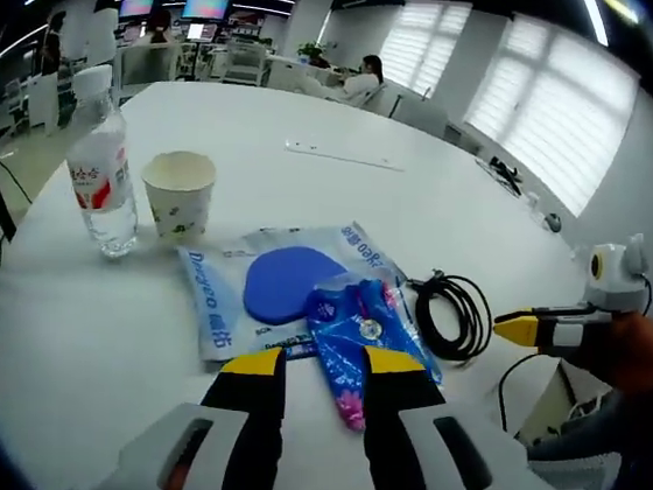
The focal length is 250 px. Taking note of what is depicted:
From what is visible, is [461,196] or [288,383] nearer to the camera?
[288,383]

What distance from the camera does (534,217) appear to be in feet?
3.243

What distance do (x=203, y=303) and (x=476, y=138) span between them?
3073mm

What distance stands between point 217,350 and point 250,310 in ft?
0.160

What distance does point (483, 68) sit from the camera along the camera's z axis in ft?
6.385

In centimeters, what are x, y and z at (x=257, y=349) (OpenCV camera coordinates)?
(-5.3, 8.0, 17.2)

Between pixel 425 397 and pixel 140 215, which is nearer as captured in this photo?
pixel 425 397

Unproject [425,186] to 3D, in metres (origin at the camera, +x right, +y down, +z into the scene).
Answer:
(0.243, -0.144, 0.562)

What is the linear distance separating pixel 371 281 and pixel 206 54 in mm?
3670

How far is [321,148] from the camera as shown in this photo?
0.505 metres

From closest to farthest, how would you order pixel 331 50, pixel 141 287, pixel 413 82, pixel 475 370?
pixel 141 287, pixel 475 370, pixel 413 82, pixel 331 50

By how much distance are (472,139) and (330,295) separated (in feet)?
9.025

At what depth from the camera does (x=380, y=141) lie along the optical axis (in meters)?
0.704

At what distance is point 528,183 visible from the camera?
5.819ft

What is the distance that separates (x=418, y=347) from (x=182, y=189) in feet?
0.820

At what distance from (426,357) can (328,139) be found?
0.520 m

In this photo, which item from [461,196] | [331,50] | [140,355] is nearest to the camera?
[140,355]

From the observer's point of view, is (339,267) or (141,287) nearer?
(141,287)

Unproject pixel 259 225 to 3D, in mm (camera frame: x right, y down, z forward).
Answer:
(-79, -23, 284)

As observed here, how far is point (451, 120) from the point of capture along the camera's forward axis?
255.0 centimetres

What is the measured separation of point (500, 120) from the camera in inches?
76.79

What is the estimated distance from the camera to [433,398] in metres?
0.067

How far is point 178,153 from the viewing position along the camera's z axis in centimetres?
19.6
